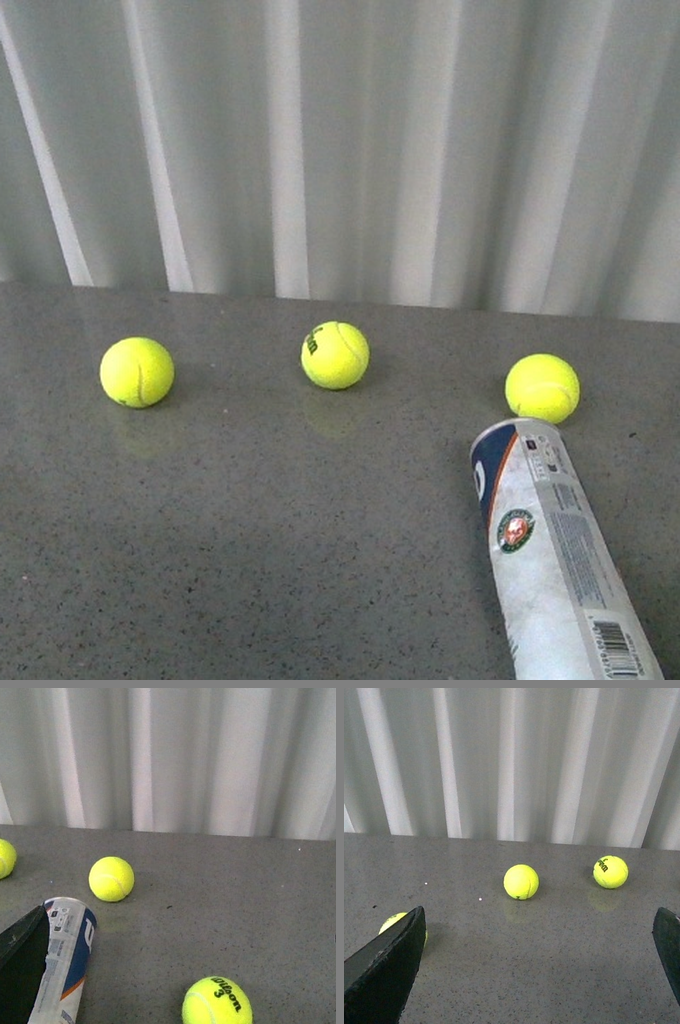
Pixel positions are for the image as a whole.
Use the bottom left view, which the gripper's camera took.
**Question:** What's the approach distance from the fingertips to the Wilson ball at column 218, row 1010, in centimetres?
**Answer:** about 11.4 centimetres

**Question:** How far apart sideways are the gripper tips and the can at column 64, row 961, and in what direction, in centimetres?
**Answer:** left by 10.6 centimetres

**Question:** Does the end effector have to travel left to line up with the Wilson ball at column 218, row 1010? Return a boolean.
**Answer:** false

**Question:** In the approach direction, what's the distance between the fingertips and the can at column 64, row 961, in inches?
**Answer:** about 6.5 inches

